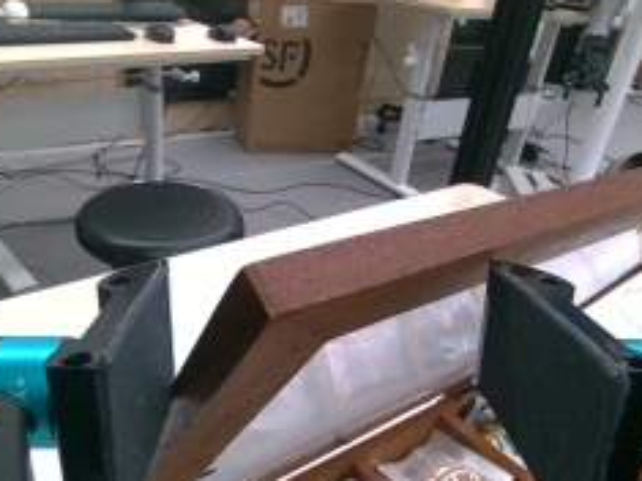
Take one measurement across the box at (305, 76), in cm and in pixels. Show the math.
Physical size ≈ 55.1 cm
Edge pixels: (238, 70), (361, 82)
Size in the image = sqrt((361 - 238)^2 + (82 - 70)^2) = 124 px
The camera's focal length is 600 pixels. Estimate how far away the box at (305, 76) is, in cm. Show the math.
Depth = focal length * physical size / size in the image = 600 * 55.1 / 124 = 266.6 cm
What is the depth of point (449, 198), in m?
0.75
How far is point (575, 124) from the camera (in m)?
3.17
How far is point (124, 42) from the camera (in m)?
1.42
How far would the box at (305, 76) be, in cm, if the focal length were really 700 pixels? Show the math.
Depth = focal length * physical size / size in the image = 700 * 55.1 / 124 = 311.0 cm
